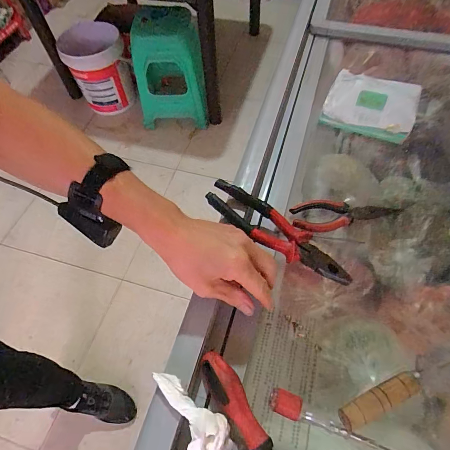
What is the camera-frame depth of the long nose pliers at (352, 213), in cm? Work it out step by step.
Opposite edges: (289, 210), (402, 210)
True span across the line of sight: about 16.1 cm
Span in pixels = 402 - 289 = 113 px
Focal length: about 310 px
Distance = focal length * true span / span in pixels = 310 * 16.1 / 113 = 44.2 cm
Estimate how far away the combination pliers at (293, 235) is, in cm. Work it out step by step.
Opposite edges: (214, 184), (352, 280)
True span across the line of sight: about 22.4 cm
Span in pixels = sqrt((352 - 214)^2 + (280 - 184)^2) = 168 px
Distance = focal length * true span / span in pixels = 310 * 22.4 / 168 = 41.3 cm
